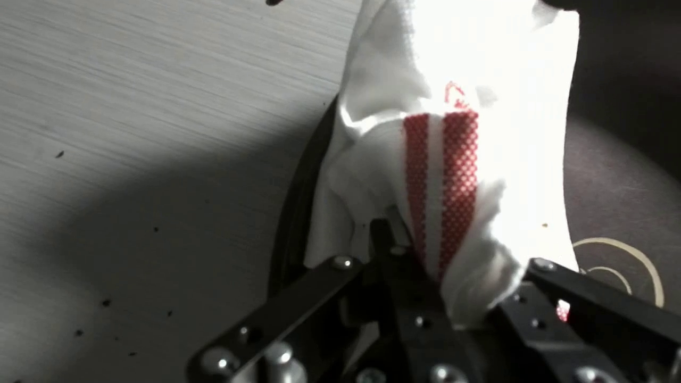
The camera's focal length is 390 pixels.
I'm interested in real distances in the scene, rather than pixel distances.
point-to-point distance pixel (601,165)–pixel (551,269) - 12.0 centimetres
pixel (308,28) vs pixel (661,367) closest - pixel (661,367)
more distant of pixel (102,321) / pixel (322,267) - pixel (102,321)
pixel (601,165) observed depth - 20.6 centimetres
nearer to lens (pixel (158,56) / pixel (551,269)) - pixel (551,269)
